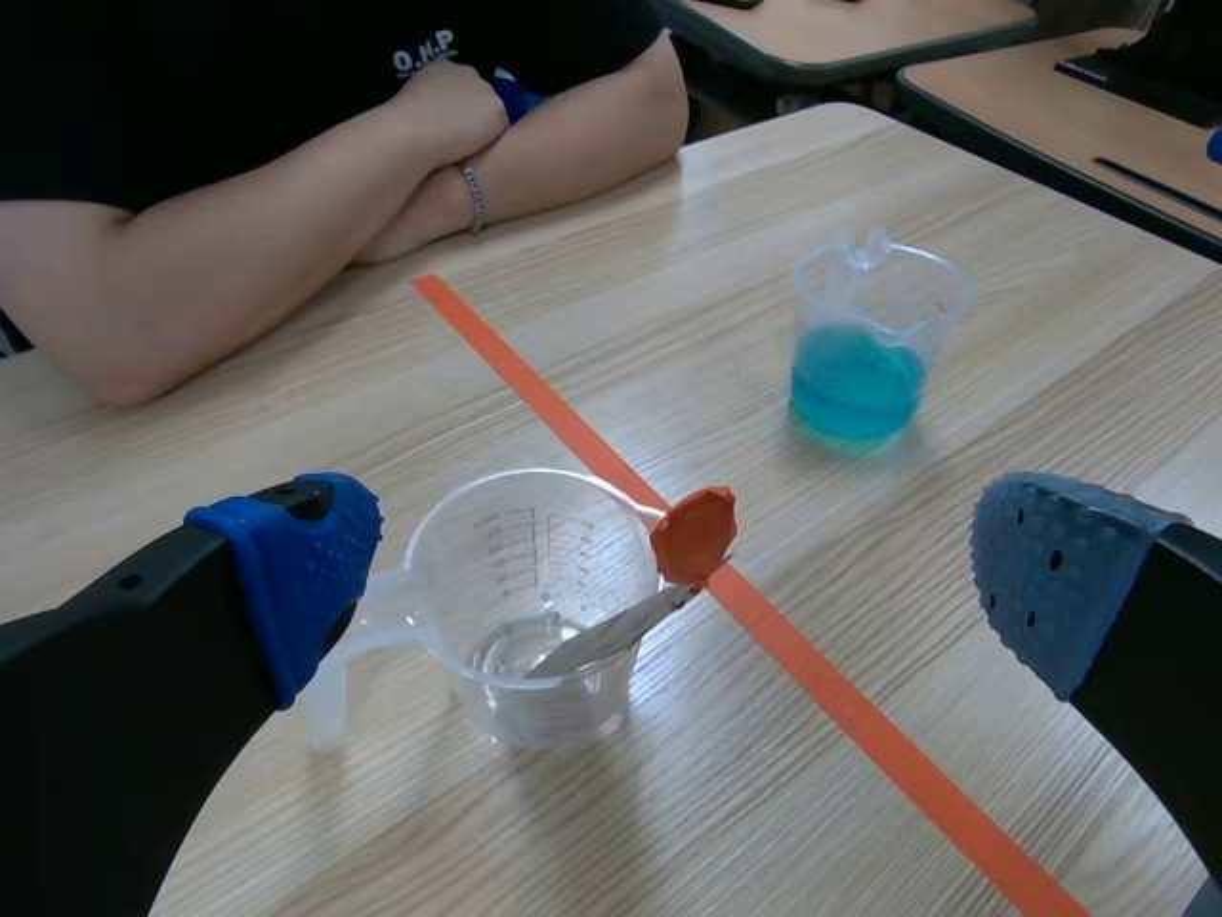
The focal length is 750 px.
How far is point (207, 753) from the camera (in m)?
0.082
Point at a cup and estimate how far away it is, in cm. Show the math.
Location: (867, 285)
Endpoints: (811, 427), (904, 245)
Apparent span = √((904 - 811)² + (427 - 245)²) = 204 px
True span ≈ 11.8 cm
Depth = focal length × true span / apparent span = 750 × 11.8 / 204 = 43.4 cm
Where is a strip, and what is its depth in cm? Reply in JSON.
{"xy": [974, 831], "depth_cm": 29.5}
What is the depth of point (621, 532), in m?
0.290
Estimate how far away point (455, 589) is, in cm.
31.4
